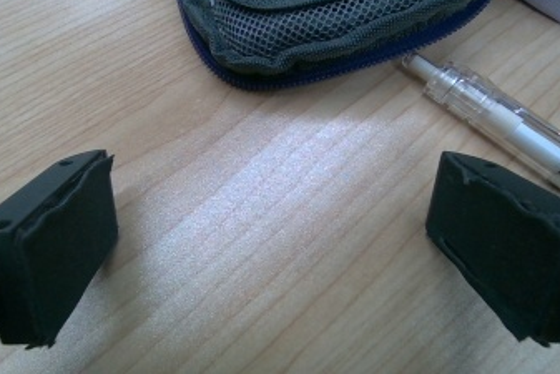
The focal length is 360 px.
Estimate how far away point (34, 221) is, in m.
0.06
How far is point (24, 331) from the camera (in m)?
0.06
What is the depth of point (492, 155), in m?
0.11
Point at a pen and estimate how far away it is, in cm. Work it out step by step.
Position in the image: (514, 128)
Endpoints: (495, 142), (521, 106)
Apparent size = sqrt((521 - 495)**2 + (142 - 106)**2) = 44 px
Real size ~ 1.3 cm
Distance = focal length * real size / apparent size = 360 * 1.3 / 44 = 10.6 cm
